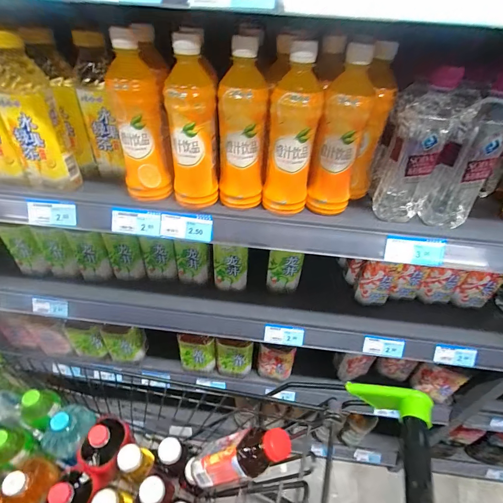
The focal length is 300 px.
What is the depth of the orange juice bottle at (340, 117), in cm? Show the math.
Endpoints: (361, 42), (324, 215)
Physical size ≈ 23.9 cm
Size in pixels = sqrt((361 - 324)^2 + (215 - 42)^2) = 177 px
Depth = focal length * physical size / size in pixels = 300 * 23.9 / 177 = 40.5 cm
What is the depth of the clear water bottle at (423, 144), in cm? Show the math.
Endpoints: (440, 66), (395, 222)
Physical size ≈ 22.5 cm
Size in pixels = sqrt((440 - 395)^2 + (222 - 66)^2) = 162 px
Depth = focal length * physical size / size in pixels = 300 * 22.5 / 162 = 41.7 cm
